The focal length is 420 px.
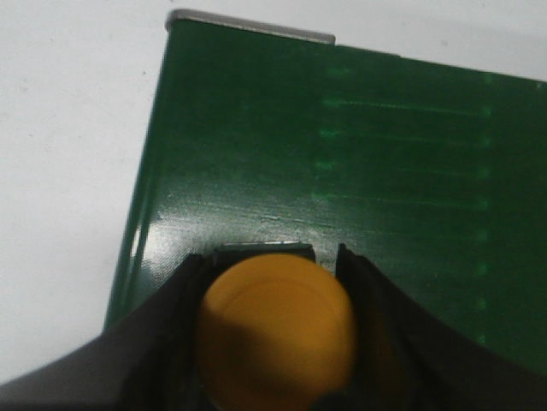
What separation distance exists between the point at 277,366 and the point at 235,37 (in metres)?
0.152

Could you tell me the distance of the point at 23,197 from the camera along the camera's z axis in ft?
0.794

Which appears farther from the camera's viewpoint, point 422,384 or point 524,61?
point 524,61

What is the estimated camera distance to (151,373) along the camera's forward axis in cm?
7.0

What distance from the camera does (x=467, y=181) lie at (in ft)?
0.636

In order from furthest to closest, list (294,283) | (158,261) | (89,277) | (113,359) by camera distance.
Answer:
(89,277), (158,261), (294,283), (113,359)

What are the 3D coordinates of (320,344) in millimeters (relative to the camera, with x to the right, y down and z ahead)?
(11, 36, 97)

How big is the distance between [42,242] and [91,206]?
0.033 m

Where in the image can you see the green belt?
(342, 154)

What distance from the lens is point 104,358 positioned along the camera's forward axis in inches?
2.70

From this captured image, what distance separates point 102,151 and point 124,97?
0.036 m

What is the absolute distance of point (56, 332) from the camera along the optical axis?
23.1 centimetres

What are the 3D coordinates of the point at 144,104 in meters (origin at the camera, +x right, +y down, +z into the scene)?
(-0.079, -0.050, 0.257)

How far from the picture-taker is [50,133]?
249mm

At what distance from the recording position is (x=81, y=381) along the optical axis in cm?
6.1

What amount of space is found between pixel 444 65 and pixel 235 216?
0.407ft

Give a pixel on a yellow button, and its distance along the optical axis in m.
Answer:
[275, 329], 0.097 m

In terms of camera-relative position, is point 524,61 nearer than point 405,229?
No

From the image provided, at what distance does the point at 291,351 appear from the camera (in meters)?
0.095
